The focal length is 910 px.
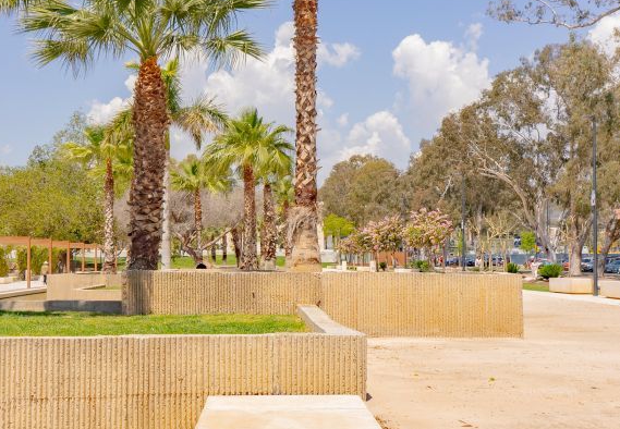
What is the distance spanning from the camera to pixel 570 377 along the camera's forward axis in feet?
33.6

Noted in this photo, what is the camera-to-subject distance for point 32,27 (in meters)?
18.8

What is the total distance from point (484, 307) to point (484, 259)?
5169cm

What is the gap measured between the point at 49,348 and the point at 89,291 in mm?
19318

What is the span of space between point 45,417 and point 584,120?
133 feet

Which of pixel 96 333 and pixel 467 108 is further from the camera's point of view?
pixel 467 108

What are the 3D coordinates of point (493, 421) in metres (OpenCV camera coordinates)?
(1.47, 1.68, 7.50)

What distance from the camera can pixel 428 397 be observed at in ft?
28.1

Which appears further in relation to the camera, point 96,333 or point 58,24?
point 58,24

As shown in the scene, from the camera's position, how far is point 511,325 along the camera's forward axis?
15185 millimetres

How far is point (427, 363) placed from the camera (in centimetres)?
1134

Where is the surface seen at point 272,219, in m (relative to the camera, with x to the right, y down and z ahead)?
(-1.64, 0.20, 39.26)

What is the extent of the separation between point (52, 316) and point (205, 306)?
270cm

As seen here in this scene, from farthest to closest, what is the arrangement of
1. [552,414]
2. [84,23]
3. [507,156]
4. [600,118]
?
[507,156] > [600,118] > [84,23] > [552,414]

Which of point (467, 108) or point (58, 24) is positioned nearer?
point (58, 24)

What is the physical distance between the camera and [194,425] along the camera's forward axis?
6565 millimetres

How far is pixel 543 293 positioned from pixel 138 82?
69.6 feet

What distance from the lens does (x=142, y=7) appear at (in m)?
18.6

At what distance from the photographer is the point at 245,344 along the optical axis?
6674mm

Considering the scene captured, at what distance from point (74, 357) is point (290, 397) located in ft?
5.21

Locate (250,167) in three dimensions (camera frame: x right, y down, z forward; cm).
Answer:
(-270, -212, 4020)

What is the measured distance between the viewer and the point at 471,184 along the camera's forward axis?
57097mm

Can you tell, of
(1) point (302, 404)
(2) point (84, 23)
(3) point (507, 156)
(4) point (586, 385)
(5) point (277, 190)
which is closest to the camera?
(1) point (302, 404)
